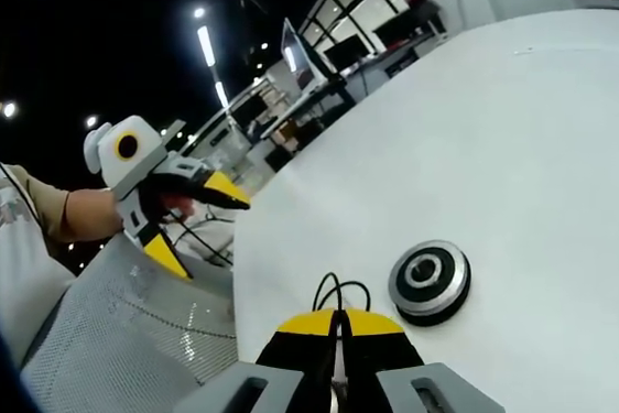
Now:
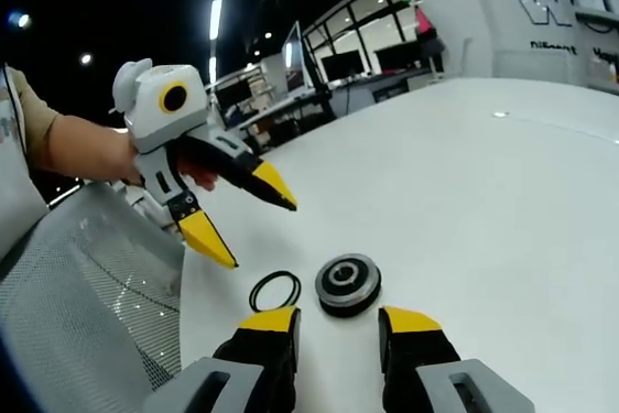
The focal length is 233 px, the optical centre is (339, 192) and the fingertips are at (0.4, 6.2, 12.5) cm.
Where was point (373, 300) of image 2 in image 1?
[465, 298]
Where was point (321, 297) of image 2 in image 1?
[398, 306]
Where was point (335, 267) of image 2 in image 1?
[410, 263]
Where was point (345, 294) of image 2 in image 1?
[431, 298]
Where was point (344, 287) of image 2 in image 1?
[427, 290]
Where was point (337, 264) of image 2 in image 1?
[413, 259]
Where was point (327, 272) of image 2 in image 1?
[402, 272]
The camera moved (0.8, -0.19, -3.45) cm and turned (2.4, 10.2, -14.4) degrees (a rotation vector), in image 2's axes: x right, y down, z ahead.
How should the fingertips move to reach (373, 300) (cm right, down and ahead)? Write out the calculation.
Same point in image 1: (465, 298)
Lens distortion: too large to triangulate
Estimated depth ≈ 13.3 cm
Right of the camera ≈ 2.1 cm
Down from the camera ≈ 6.8 cm
Offset = (right, down, depth) - fingertips = (2.1, 6.8, 13.3) - (0.4, 6.2, 12.5) = (1.7, 0.6, 0.8) cm
Between the fingers? maybe
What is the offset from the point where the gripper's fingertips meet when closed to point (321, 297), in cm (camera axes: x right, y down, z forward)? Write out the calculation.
Same point in image 1: (398, 306)
Lens distortion: too large to triangulate
Estimated depth ≈ 13.8 cm
Right of the camera ≈ -1.2 cm
Down from the camera ≈ 6.8 cm
Offset = (right, down, depth) - fingertips = (-1.2, 6.8, 13.8) - (0.4, 6.2, 12.5) = (-1.6, 0.6, 1.3) cm
Between the fingers? maybe
